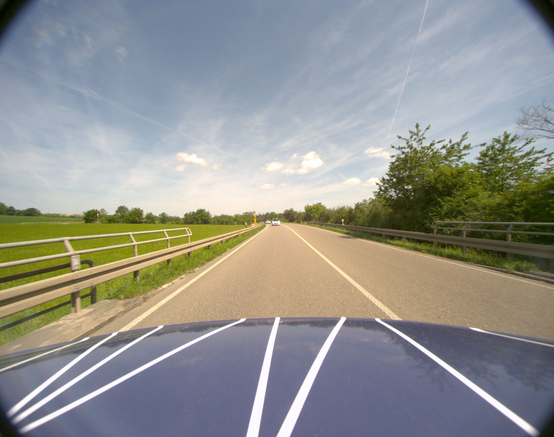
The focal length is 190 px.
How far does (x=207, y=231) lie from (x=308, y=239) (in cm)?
3147

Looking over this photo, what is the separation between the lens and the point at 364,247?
1060 cm

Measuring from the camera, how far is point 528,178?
1123 centimetres

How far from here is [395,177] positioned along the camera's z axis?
13685mm

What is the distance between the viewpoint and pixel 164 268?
5.62 meters

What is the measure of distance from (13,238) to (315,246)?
4281 cm

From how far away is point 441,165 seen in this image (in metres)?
11.9

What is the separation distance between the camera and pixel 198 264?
23.5 ft

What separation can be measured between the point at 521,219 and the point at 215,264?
11.9 m

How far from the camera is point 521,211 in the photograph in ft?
24.0

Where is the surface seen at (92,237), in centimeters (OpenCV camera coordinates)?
(-2788, 250, 2930)

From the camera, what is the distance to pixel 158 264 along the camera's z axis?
5.17m

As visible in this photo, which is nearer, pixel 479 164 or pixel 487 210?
pixel 487 210

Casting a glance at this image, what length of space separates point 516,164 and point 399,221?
6.99 metres

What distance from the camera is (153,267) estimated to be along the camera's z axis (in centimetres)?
493

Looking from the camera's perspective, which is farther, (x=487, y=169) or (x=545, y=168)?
(x=487, y=169)

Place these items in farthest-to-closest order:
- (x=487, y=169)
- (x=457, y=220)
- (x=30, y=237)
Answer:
(x=30, y=237)
(x=487, y=169)
(x=457, y=220)

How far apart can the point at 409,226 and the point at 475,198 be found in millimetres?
3393

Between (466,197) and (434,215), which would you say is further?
(434,215)

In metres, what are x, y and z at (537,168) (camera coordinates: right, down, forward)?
(14.41, -2.88, 10.79)

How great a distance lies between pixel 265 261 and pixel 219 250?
9.45 ft

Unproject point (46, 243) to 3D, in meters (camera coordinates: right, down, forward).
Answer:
(-27.04, 2.70, 22.67)

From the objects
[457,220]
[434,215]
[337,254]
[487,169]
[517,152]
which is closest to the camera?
[337,254]
